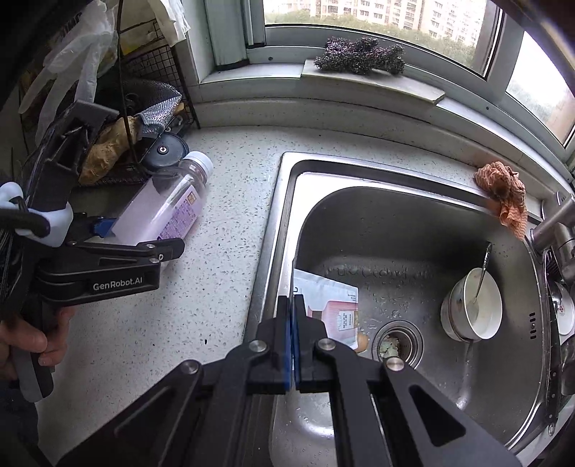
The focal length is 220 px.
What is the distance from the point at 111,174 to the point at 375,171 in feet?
1.131

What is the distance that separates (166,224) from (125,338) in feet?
0.395

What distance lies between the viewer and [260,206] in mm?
220

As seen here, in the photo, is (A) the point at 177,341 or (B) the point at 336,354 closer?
(B) the point at 336,354

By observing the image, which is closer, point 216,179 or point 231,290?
point 231,290

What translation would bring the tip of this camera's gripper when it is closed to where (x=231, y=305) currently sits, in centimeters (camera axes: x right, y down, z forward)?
(-4.9, 1.3, 4.5)

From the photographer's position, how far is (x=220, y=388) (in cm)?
5.5

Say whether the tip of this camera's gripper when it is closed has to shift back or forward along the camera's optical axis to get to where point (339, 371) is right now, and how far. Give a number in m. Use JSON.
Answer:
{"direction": "back", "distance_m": 0.067}

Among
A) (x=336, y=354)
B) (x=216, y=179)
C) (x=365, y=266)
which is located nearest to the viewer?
(x=336, y=354)

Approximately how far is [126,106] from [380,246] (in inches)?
16.51

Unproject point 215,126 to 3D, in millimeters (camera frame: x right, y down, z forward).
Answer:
(-115, -187, 297)

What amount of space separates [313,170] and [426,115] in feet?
0.631

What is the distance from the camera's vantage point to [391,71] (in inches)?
8.66

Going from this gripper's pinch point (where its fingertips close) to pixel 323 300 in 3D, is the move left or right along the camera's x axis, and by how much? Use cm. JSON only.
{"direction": "right", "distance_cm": 2.2}

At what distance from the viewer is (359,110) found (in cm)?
24.7

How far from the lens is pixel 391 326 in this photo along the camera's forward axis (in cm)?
34.2

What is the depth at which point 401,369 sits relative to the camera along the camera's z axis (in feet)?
0.198

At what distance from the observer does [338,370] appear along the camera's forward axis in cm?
6.3

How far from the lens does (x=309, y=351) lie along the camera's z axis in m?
0.078

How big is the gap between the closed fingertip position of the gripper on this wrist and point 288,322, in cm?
2.9

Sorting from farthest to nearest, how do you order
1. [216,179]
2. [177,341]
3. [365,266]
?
[365,266], [216,179], [177,341]

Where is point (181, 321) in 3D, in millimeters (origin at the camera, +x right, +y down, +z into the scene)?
(-93, 66, 166)

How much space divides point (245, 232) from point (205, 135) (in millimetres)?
193

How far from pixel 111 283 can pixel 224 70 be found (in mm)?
341

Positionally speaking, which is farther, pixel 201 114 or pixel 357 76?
pixel 201 114

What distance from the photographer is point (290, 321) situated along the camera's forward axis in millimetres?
101

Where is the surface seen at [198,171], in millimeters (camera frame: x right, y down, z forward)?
(-93, -76, 205)
